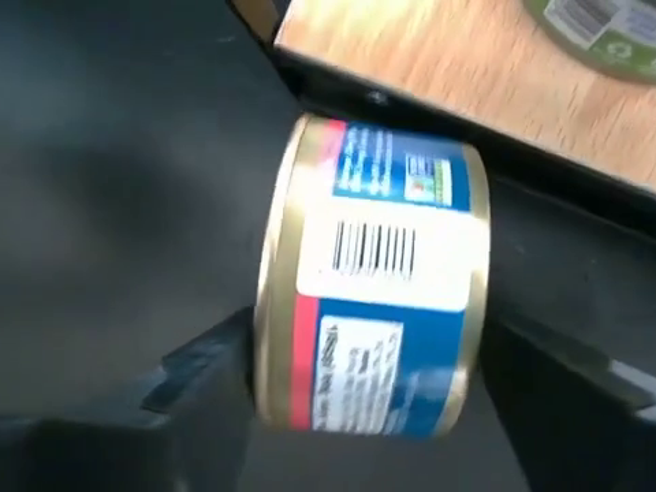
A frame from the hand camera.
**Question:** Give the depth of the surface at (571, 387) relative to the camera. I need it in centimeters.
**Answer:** Approximately 6.9 cm

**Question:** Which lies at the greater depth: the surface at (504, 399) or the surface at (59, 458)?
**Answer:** The surface at (504, 399)

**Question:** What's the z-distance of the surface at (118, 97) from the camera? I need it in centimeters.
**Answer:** Approximately 18.1 cm

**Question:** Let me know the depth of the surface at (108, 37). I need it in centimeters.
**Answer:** Approximately 18.2 cm

